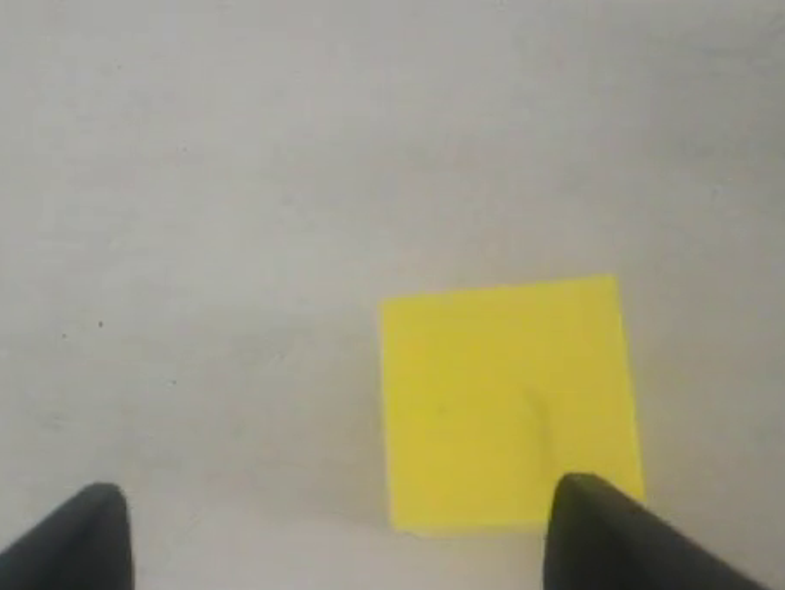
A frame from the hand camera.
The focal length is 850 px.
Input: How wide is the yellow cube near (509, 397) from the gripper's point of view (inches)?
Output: 2.4 in
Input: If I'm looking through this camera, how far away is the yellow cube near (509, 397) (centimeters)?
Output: 21.9 cm
